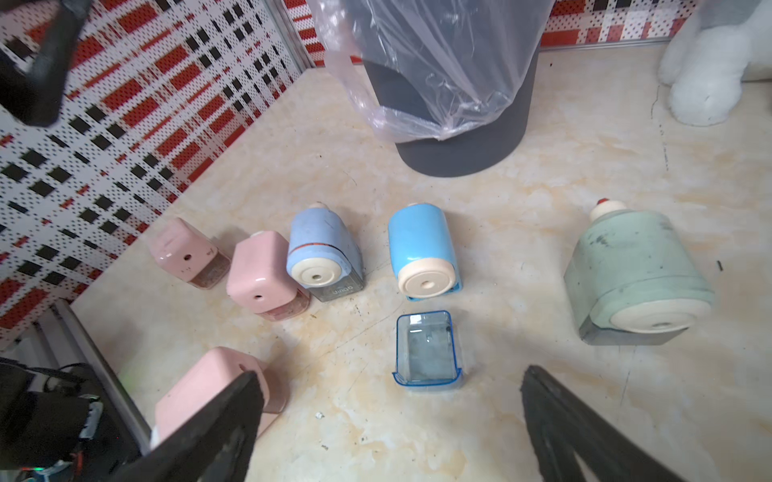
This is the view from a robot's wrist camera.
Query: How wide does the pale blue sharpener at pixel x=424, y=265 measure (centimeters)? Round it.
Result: approx. 5 centimeters
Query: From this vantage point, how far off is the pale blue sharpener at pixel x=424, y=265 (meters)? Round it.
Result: approx. 0.22 meters
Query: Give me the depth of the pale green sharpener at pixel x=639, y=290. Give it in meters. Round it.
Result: approx. 0.16 meters
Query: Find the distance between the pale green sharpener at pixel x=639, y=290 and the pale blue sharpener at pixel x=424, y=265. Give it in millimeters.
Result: approx. 134 millimeters
